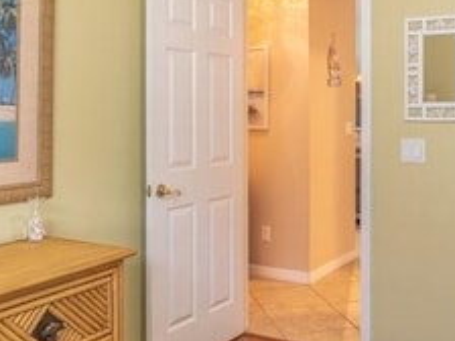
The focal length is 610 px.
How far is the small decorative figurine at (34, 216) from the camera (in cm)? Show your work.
Endpoints: (35, 197), (35, 241)
Real size ≈ 17.4 cm
Apparent size = 241 - 197 = 44 px
Distance = focal length × real size / apparent size = 610 × 17.4 / 44 = 241.2 cm
